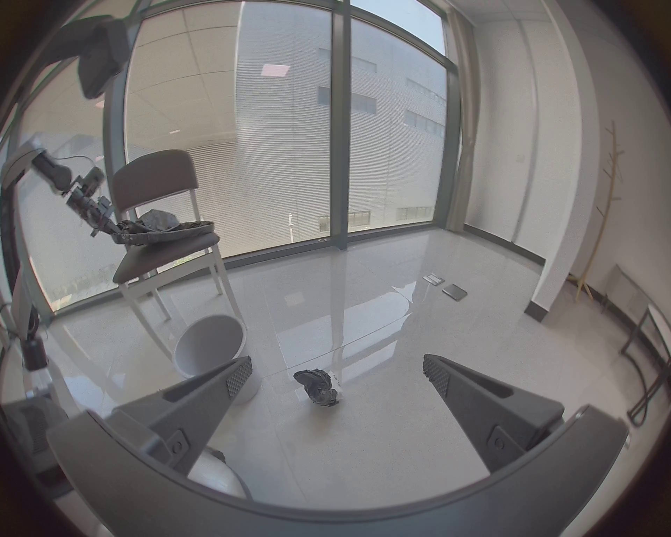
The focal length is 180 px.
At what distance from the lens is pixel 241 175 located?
1.037 metres

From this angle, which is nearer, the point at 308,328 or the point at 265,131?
the point at 308,328

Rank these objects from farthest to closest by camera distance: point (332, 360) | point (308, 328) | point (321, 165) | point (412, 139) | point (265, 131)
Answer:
point (412, 139), point (321, 165), point (265, 131), point (308, 328), point (332, 360)

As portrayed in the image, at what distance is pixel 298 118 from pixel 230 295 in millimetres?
1217

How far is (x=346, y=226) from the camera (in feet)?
4.632

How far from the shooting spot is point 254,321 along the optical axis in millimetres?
799

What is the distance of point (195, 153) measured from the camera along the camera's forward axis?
2.689 ft

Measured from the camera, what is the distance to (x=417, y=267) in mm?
1237

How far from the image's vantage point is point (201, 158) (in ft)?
2.803

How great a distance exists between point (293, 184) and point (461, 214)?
6.300 ft

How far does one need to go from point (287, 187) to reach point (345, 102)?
72.8 cm

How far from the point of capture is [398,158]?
1.524m

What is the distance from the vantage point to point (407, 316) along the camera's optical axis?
830 millimetres

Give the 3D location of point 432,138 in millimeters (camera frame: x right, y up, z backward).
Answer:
(1081, 1445, -1592)

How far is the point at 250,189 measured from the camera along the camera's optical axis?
1106mm

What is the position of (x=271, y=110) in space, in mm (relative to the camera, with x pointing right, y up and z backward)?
(-423, 1042, -917)

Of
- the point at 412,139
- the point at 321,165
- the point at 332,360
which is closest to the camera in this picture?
the point at 332,360

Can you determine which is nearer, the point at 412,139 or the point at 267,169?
the point at 267,169

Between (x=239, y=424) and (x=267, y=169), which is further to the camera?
(x=267, y=169)

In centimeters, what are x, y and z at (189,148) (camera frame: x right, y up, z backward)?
(-89.3, 73.5, -78.4)

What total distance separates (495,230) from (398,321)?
6.611 feet

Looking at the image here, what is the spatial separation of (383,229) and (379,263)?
1.913ft

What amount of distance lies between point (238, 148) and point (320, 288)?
1038 mm
